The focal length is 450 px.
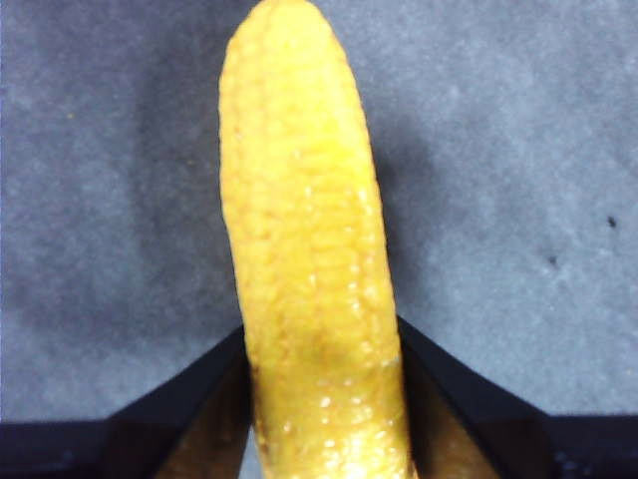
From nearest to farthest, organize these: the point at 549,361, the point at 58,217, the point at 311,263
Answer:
the point at 311,263
the point at 58,217
the point at 549,361

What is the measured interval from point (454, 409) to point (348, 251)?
0.04 m

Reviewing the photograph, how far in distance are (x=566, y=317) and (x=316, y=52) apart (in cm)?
12.2

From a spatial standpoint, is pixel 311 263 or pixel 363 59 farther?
pixel 363 59

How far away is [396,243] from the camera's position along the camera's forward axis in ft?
0.48

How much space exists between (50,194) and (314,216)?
3.24 inches

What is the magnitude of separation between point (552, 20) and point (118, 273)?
0.513 feet

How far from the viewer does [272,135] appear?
10.0cm

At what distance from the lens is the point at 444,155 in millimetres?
145

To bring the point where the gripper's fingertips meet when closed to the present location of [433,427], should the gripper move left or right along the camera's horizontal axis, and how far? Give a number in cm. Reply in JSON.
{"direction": "right", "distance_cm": 2.3}

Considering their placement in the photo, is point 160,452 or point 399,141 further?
point 399,141

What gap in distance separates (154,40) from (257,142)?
0.190 feet

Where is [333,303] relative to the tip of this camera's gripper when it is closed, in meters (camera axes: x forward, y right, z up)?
(-0.034, 0.002, 0.013)

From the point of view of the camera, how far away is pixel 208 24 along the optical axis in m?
0.13

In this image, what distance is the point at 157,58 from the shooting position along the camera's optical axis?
0.431ft

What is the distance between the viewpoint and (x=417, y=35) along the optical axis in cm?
14.0

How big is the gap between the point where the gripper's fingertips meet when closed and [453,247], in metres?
0.05

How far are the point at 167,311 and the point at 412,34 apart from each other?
0.370 ft

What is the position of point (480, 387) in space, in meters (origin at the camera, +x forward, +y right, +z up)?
(0.095, 0.032, -0.031)

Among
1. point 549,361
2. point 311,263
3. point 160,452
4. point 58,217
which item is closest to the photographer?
point 160,452

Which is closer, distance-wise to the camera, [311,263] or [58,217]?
[311,263]

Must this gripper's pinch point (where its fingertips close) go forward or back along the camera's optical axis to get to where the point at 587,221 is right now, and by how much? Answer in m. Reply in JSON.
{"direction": "forward", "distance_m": 0.020}

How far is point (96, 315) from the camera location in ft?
0.44

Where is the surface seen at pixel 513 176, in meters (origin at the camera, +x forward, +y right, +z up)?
(0.148, 0.061, 0.021)

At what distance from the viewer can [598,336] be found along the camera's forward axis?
0.16 meters

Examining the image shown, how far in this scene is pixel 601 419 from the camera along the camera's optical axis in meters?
0.08

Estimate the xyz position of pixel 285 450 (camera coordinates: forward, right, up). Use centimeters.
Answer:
(10.2, -0.9, -4.7)
